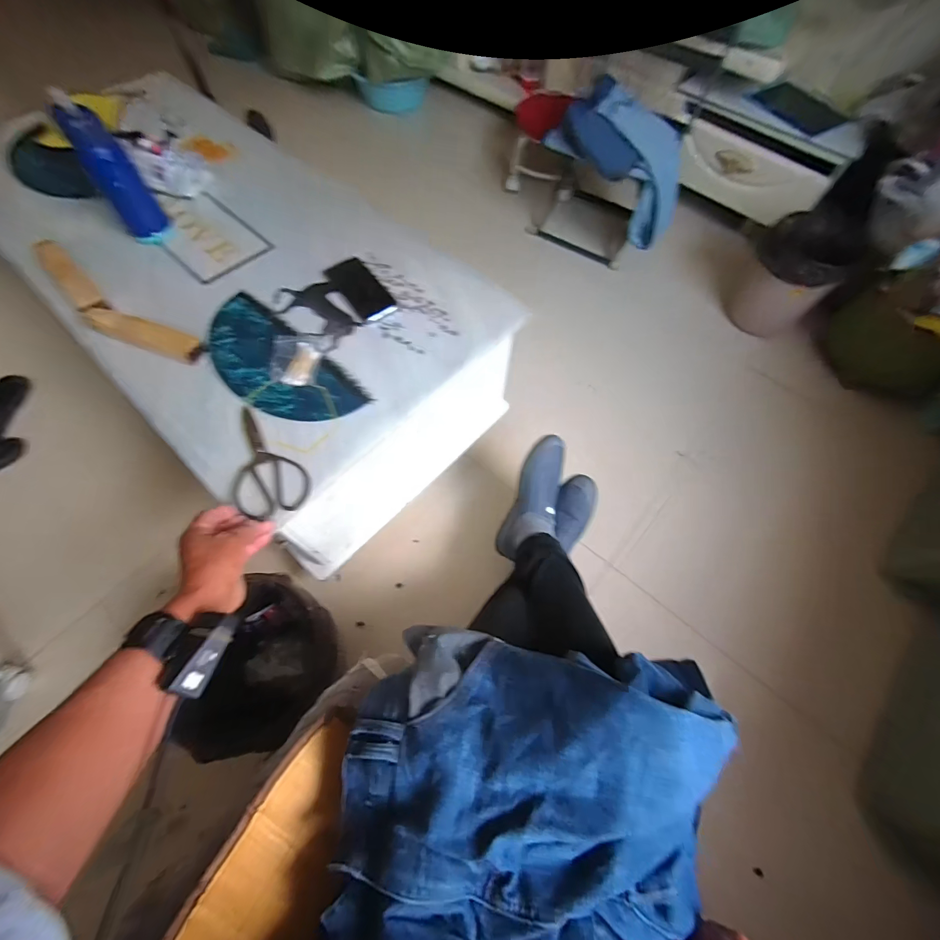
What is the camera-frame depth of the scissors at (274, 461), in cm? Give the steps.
Edge pixels: (250, 407), (250, 520)
Physical size across the view ~ 16.7 cm
Apparent size = 520 - 407 = 113 px
Focal length ~ 400 px
Depth = focal length * physical size / apparent size = 400 * 16.7 / 113 = 59.1 cm
